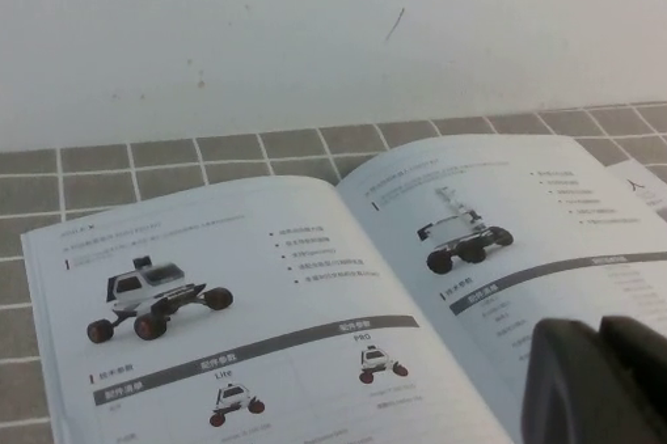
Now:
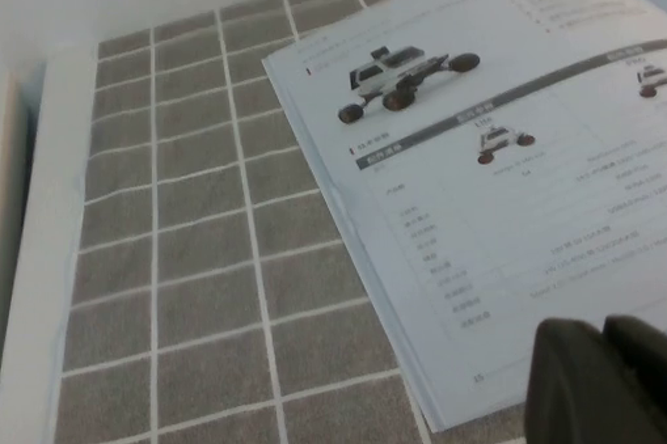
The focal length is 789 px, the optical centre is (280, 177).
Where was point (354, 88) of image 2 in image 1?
[109, 300]
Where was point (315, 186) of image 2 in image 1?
[46, 414]
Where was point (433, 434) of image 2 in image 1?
out of view
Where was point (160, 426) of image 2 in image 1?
out of view
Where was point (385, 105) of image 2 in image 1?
[136, 329]
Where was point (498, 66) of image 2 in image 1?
[247, 311]
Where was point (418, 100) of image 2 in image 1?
[169, 332]
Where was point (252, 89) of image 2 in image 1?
[3, 271]
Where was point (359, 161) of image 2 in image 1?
[97, 394]
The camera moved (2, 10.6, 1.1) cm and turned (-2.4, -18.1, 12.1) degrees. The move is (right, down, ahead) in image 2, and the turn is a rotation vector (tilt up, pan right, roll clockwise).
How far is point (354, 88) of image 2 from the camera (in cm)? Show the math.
Match in image 1: (109, 300)
Lens distortion: small
Corrected for the turn = (109, 300) rotated by (2.4, 18.1, -12.1) degrees = (385, 271)
Parallax in y = 271 - 88 = 183 px
Pixels from centre = 271 - 177 = 94 px
Depth = (focal length * move down - pixels from centre * move ahead) / parallax = (789 * 10.6 - 94 * 1.1) / 183 = (8363.4 - 103.4) / 183 = 8260 / 183 = 45.1 cm
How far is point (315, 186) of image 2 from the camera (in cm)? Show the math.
Match in image 1: (46, 414)
Lens distortion: small
Corrected for the turn = (46, 414) rotated by (2.4, 18.1, -12.1) degrees = (350, 388)
Parallax in y = 388 - 186 = 202 px
Pixels from centre = 388 - 177 = 211 px
Depth = (focal length * move down - pixels from centre * move ahead) / parallax = (789 * 10.6 - 211 * 1.1) / 202 = (8363.4 - 232.1) / 202 = 8131.3 / 202 = 40.3 cm
